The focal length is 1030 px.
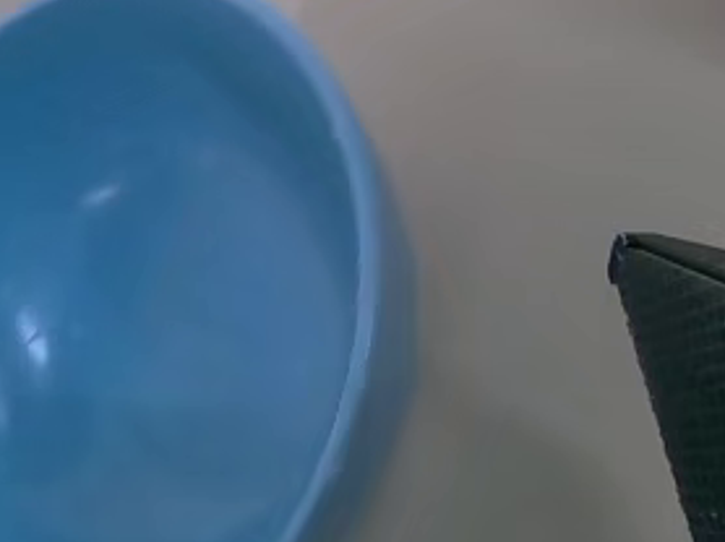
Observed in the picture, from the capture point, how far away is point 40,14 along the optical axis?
208 mm

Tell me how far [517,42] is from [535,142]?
22mm

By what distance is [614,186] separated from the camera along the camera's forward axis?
189mm

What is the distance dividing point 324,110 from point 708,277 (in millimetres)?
97

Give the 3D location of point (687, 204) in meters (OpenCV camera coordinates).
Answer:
(0.053, -0.012, 0.183)

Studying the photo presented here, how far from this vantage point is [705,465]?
9.7 centimetres

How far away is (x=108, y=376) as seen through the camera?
0.223 metres

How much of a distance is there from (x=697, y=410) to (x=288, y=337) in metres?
0.117

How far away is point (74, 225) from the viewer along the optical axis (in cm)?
23.2

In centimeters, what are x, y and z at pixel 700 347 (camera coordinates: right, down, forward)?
(2.9, 0.6, 9.6)

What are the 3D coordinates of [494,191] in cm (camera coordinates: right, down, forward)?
(2.4, -1.5, 19.9)

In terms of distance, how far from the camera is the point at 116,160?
23.1 centimetres

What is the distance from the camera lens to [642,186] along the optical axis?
0.187 m

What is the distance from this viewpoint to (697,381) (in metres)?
0.096

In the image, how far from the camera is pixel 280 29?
179 millimetres

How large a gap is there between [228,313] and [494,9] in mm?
82
